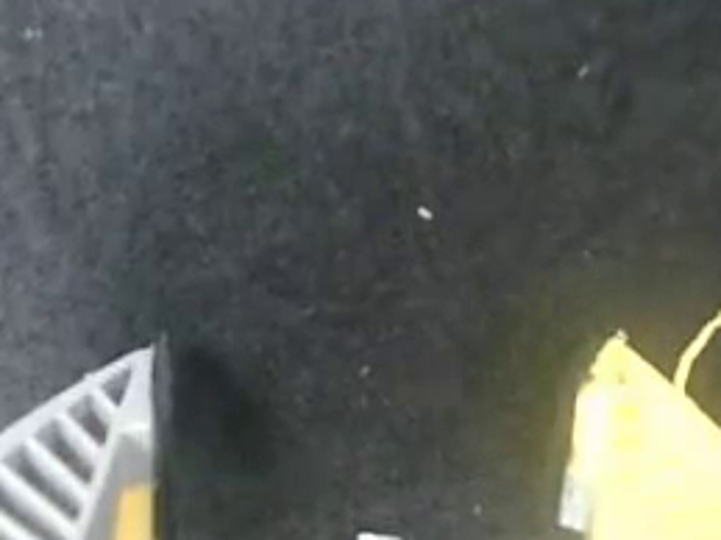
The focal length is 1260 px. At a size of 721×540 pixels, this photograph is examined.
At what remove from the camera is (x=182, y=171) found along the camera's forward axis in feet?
0.39

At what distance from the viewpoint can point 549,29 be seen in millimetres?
120

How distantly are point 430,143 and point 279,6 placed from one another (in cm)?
1.9

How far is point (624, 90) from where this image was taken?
0.400 ft

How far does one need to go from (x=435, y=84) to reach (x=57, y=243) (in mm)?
39

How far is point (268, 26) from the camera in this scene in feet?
0.39

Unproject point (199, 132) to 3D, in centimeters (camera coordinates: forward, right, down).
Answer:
(11.9, -1.5, -1.3)

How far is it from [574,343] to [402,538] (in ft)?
0.09

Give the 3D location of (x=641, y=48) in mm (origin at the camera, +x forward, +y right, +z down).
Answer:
(121, 27, -21)

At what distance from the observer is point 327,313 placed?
0.405 feet

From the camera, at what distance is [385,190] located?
12.2 centimetres

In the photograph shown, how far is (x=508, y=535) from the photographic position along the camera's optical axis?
13.0 centimetres

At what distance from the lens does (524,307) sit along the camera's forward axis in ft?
0.41

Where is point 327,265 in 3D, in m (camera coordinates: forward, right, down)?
(0.122, -0.003, 0.000)

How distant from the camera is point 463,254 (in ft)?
0.41

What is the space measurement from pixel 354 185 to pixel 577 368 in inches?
1.13
